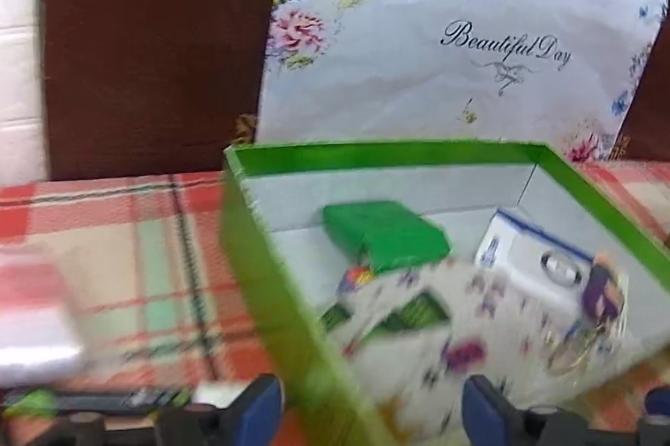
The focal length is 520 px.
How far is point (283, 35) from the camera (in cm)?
35.3
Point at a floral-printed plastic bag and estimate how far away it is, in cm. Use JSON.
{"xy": [440, 344], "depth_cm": 22.9}
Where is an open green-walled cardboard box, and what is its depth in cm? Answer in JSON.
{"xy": [271, 290], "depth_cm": 24.6}
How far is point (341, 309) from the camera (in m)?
0.248
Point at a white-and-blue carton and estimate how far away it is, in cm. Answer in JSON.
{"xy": [530, 250], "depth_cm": 34.6}
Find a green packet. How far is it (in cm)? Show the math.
Position in the image: (386, 233)
Edge pixels: (333, 242), (439, 227)
Size in pixels = sqrt((439 - 333)^2 + (242 - 227)^2) = 107 px
Real size ≈ 6.9 cm
Distance = focal length * real size / size in pixels = 520 * 6.9 / 107 = 33.5 cm
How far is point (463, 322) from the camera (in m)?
0.234
